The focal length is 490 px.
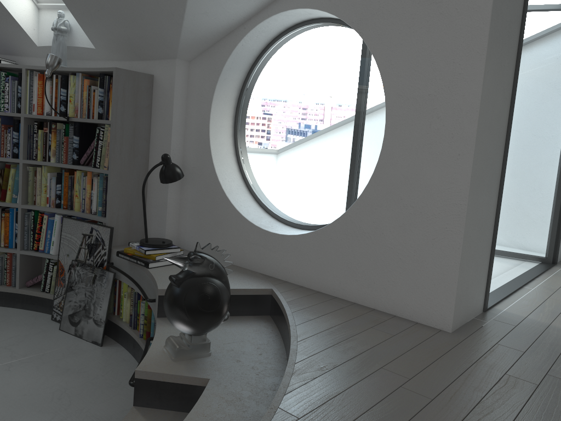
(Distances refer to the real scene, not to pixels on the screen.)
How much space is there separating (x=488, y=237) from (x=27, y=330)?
134 inches

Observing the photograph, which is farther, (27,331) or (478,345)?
(27,331)

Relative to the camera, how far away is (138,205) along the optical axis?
3926mm

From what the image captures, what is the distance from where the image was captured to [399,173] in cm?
269

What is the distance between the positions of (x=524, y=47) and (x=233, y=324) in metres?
25.6

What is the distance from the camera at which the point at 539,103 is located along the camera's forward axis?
23.9 meters

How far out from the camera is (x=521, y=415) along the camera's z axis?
1.75 metres

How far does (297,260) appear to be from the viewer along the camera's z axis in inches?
124

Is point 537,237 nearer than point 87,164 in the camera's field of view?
No

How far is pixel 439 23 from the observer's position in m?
2.53

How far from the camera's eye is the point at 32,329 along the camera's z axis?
3785 millimetres

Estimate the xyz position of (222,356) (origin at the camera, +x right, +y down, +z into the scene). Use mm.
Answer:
(-291, 798, 2421)

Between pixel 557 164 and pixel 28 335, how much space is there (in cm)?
2555

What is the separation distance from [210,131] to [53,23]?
5.41ft

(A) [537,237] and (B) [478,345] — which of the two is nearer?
(B) [478,345]

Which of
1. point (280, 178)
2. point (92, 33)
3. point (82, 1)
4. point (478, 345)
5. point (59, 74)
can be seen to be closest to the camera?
point (478, 345)

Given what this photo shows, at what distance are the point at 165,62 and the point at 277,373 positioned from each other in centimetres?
255

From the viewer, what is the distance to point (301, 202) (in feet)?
77.1

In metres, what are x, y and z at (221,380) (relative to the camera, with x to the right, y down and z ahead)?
(-0.27, 0.83, 2.17)

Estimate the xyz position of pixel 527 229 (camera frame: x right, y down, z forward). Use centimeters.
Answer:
(1238, 170, 2430)

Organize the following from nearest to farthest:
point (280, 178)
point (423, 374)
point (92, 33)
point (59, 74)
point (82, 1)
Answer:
point (423, 374) → point (82, 1) → point (92, 33) → point (59, 74) → point (280, 178)

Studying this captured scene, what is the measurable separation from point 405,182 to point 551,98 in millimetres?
24952

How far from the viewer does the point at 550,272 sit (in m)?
4.19
